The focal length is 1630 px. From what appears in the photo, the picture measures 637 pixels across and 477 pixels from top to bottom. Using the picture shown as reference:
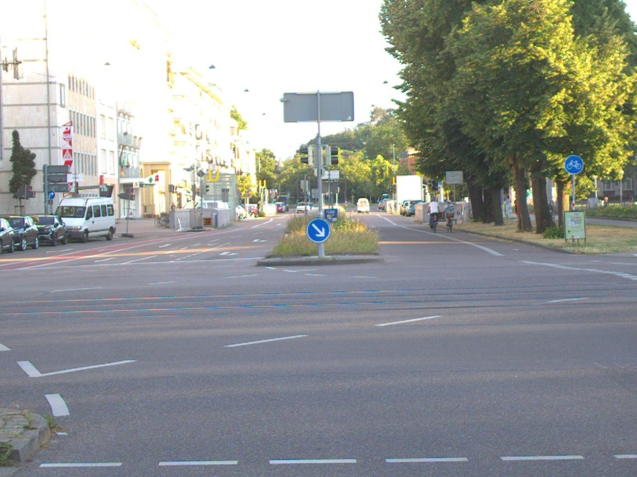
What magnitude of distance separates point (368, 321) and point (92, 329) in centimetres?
341

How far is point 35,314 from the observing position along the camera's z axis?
23.7 m

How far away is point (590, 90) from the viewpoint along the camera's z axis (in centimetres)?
5654

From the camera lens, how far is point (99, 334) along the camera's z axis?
760 inches

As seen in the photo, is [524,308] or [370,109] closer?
[524,308]

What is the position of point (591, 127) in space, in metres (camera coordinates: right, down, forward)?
(9.87, -3.99, 58.84)

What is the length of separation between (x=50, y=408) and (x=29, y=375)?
254cm

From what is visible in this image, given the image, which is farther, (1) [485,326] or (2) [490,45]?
(2) [490,45]

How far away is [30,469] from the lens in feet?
32.3

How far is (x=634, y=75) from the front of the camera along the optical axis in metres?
61.7

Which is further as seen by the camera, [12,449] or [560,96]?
[560,96]

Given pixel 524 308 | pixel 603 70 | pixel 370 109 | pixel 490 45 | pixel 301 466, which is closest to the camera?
pixel 301 466

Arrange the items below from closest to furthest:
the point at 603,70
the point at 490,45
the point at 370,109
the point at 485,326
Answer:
the point at 485,326 < the point at 370,109 < the point at 603,70 < the point at 490,45

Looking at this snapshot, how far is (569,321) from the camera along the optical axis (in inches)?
781

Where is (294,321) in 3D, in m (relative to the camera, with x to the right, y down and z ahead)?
(-0.30, 1.04, 20.58)

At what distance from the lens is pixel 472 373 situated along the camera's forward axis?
48.9 ft

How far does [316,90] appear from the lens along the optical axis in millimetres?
46132

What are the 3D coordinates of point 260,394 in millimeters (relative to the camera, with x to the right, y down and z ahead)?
(-479, 1282, 13495)

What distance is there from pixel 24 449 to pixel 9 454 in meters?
0.12

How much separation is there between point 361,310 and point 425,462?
12674 millimetres

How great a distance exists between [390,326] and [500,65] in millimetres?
40707

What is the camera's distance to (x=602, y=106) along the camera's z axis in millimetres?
59034

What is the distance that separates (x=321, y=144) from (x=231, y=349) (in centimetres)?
2921
